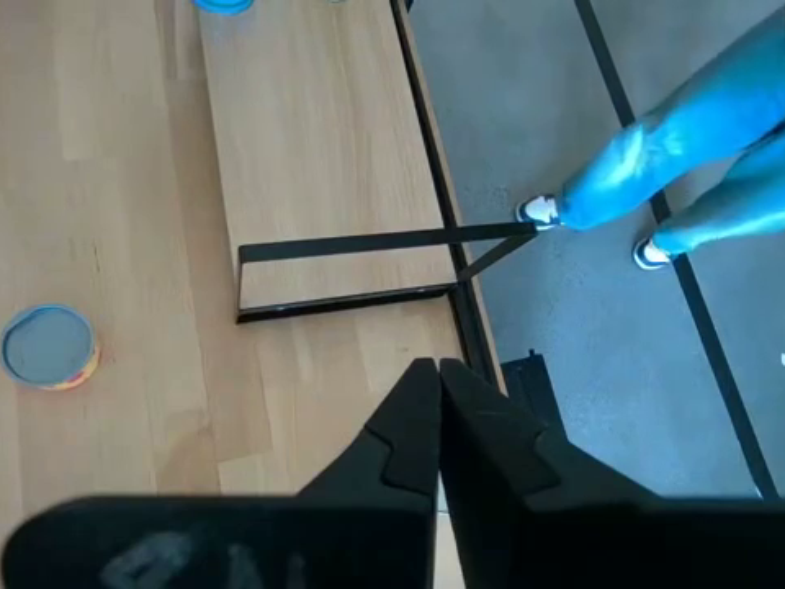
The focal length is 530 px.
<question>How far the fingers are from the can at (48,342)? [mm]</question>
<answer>390 mm</answer>
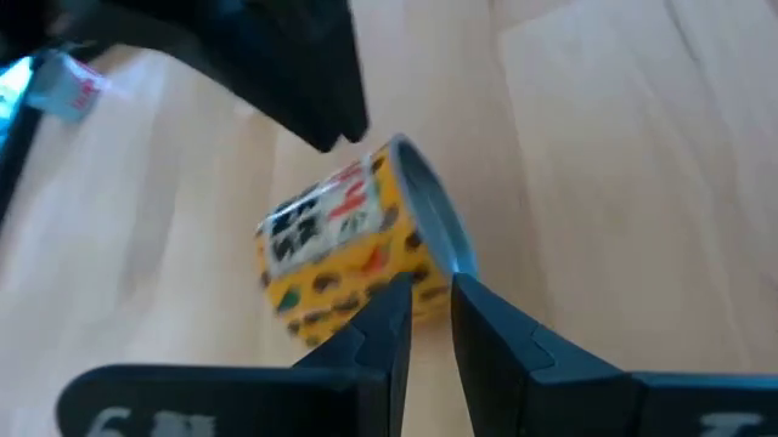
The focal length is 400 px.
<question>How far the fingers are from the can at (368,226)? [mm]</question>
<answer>26 mm</answer>
